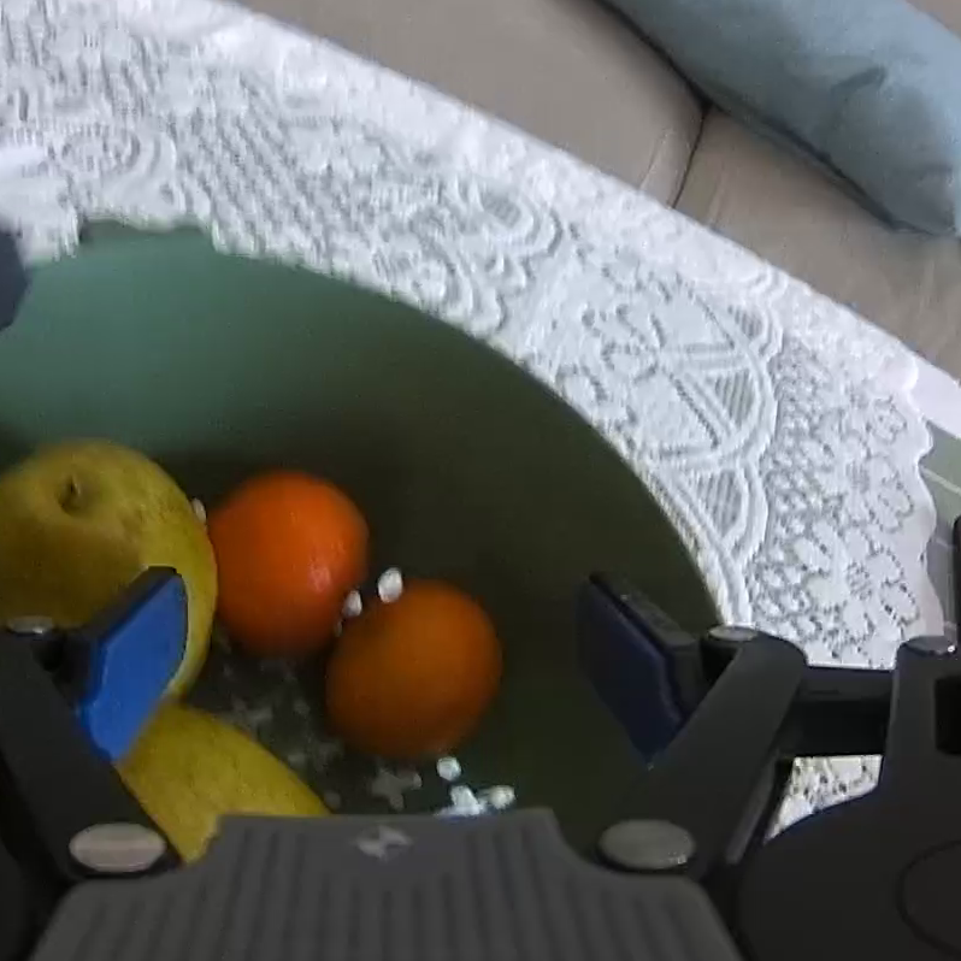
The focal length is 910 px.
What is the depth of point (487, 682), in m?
0.196
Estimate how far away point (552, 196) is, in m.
0.460
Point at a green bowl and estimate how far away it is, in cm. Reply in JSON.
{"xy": [201, 358], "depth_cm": 22.0}
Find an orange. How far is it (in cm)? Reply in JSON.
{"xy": [288, 537], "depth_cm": 20.5}
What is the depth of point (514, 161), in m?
0.478
